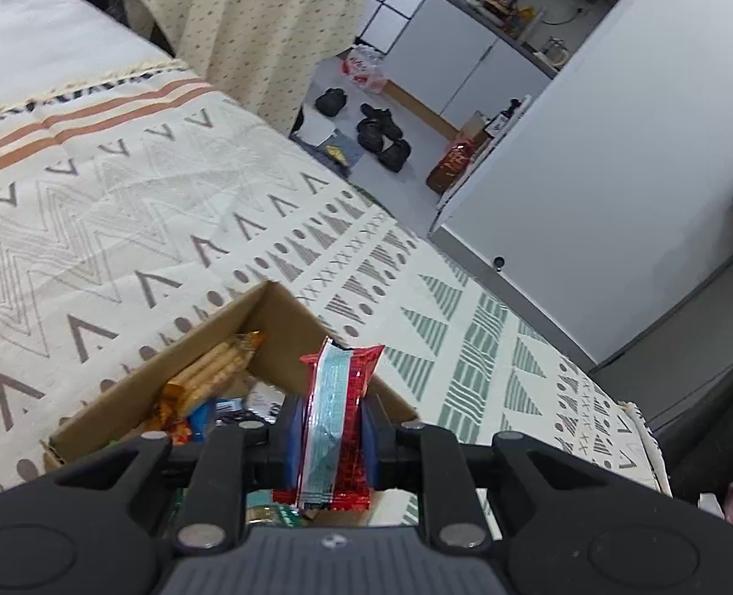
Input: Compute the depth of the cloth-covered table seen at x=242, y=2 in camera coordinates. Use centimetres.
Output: About 65.6 cm.
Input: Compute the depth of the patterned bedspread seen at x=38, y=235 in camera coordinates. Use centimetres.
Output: About 32.1 cm.
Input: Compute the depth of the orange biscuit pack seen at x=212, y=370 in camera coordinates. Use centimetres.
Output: About 28.5 cm.
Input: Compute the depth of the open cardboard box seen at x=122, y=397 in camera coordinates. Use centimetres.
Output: About 21.0 cm.
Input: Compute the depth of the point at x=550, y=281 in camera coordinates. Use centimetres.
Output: About 162.8 cm.
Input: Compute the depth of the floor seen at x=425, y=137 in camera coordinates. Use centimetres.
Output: About 236.3 cm.
